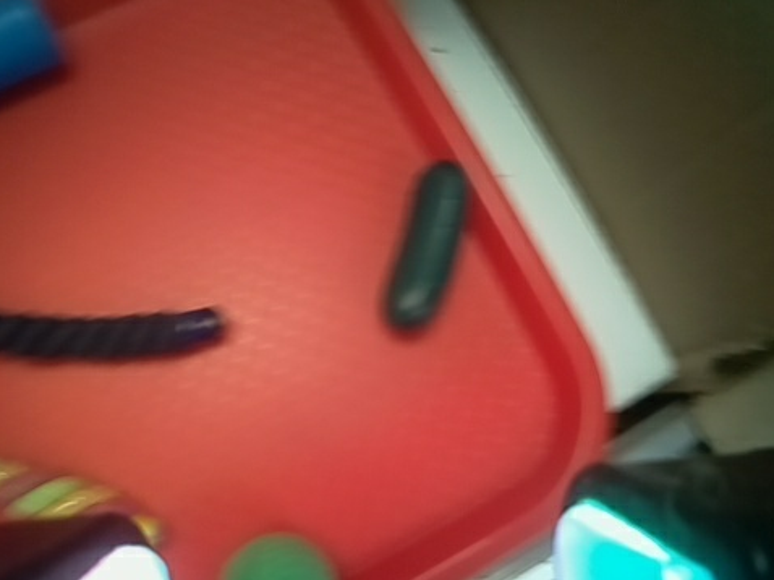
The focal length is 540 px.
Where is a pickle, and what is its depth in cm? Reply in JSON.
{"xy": [428, 243], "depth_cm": 20.7}
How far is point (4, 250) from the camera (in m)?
0.202
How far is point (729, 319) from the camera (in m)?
0.205
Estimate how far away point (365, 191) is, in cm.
22.5
